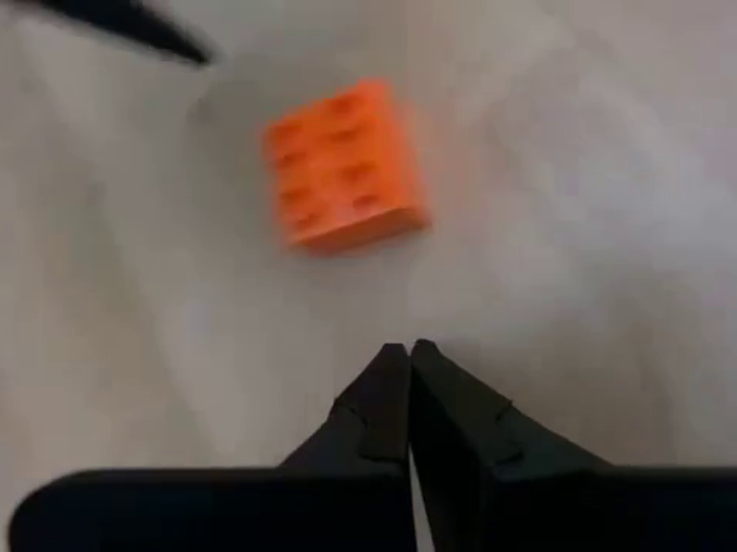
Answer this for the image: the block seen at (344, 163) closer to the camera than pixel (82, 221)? yes
